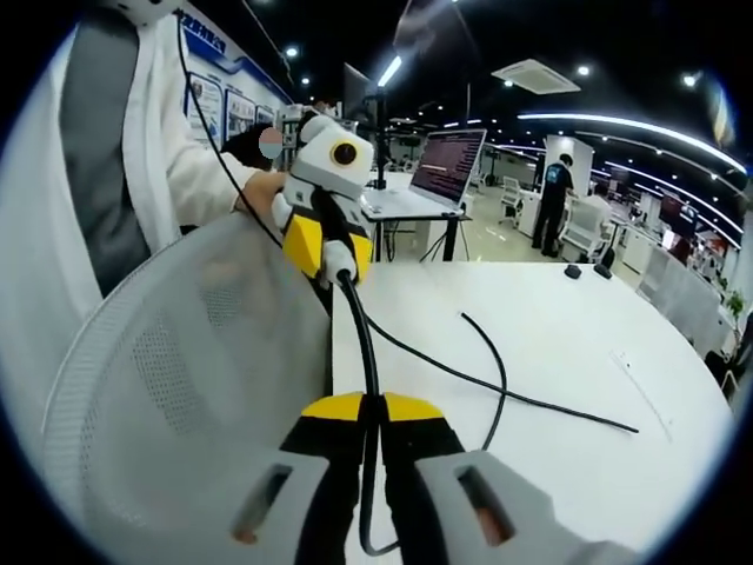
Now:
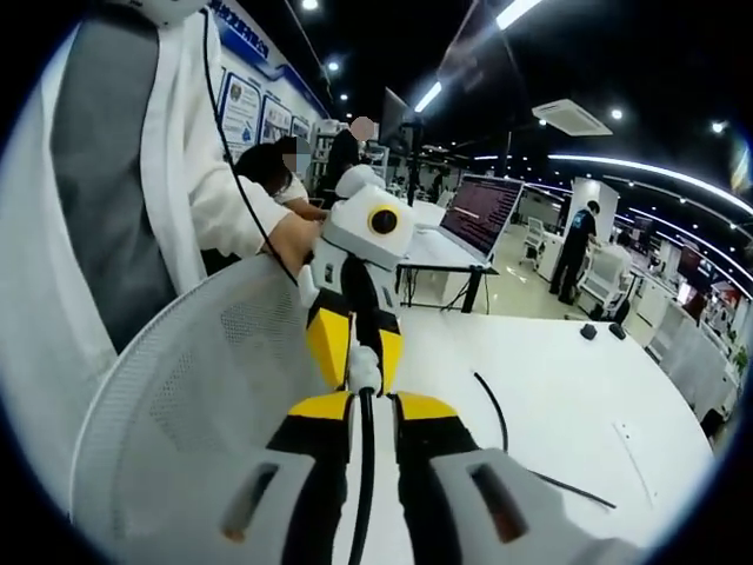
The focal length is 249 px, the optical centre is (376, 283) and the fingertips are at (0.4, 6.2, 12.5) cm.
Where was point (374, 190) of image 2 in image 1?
[334, 129]
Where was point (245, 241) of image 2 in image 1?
[219, 204]
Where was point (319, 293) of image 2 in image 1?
[292, 209]
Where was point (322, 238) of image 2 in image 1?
[291, 174]
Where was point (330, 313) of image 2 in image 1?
[303, 219]
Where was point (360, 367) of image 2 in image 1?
[335, 255]
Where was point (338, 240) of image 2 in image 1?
[305, 174]
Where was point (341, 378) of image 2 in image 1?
[318, 265]
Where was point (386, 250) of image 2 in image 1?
[349, 180]
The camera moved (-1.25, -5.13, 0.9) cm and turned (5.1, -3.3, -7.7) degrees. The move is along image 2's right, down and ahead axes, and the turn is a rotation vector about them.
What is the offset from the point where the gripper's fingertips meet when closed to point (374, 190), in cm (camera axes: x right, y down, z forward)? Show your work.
Same point in image 1: (334, 129)
Lens distortion: too large to triangulate
Depth ≈ 19.8 cm
Right of the camera ≈ -0.1 cm
Down from the camera ≈ -7.8 cm
Offset = (right, down, depth) − fingertips = (-0.1, -7.8, 19.8) − (0.4, 6.2, 12.5) = (-0.5, -14.0, 7.3) cm
If I closed now, would that point be between the fingertips? no
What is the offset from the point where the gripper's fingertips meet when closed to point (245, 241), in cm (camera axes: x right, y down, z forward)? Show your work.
Same point in image 1: (219, 204)
Lens distortion: too large to triangulate
Depth ≈ 27.4 cm
Right of the camera ≈ -16.2 cm
Down from the camera ≈ -5.2 cm
Offset = (right, down, depth) − fingertips = (-16.2, -5.2, 27.4) − (0.4, 6.2, 12.5) = (-16.6, -11.4, 14.9) cm
If I closed now, would that point be between the fingertips? no
